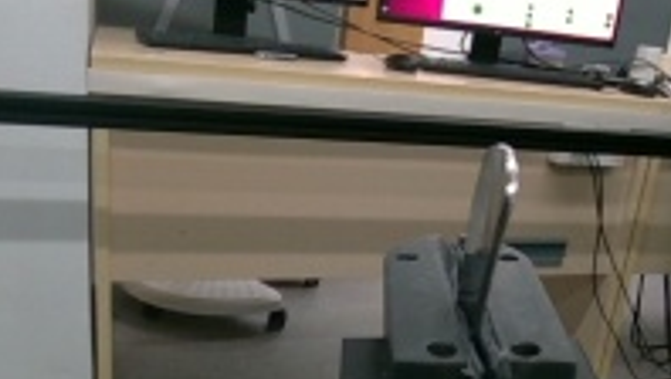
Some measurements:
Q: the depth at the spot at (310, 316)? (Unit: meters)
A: 2.08 metres
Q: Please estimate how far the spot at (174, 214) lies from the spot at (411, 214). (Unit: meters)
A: 0.48 metres
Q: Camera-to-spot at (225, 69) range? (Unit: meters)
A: 1.31 metres
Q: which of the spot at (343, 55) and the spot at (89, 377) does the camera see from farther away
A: the spot at (343, 55)
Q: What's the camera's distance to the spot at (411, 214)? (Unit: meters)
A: 1.52 metres
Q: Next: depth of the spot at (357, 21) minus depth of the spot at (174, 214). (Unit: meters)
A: 0.63 metres
